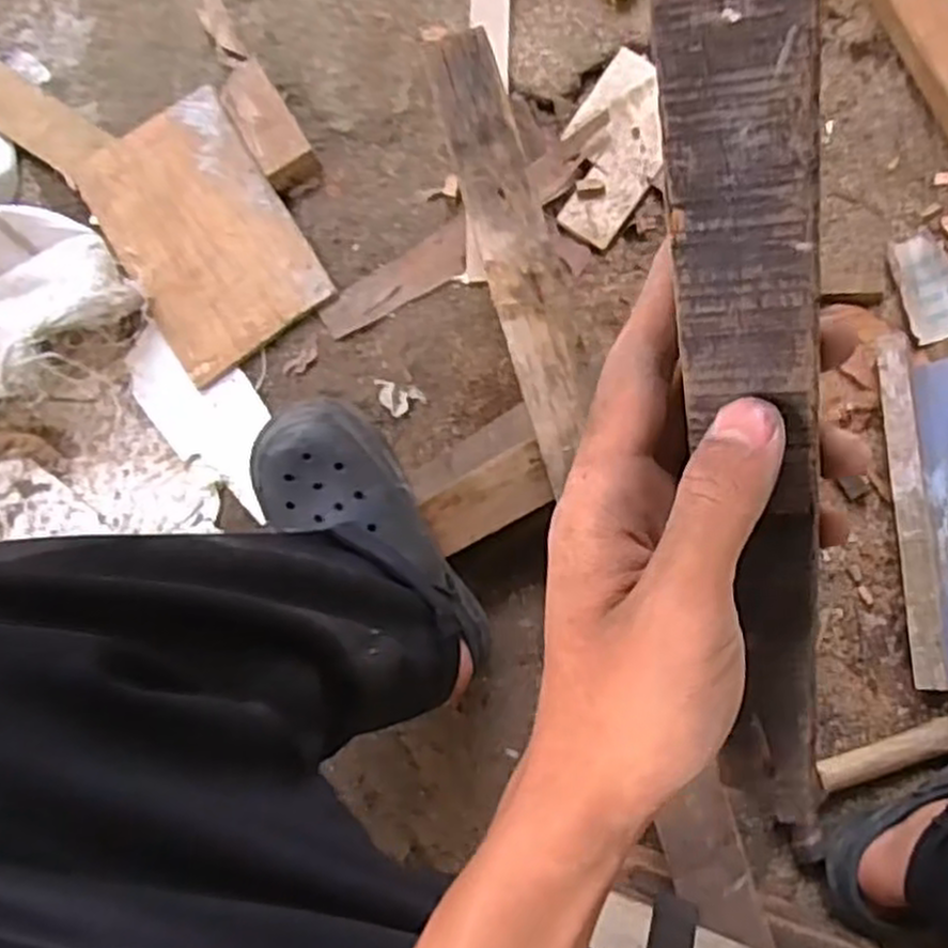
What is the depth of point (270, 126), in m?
0.813
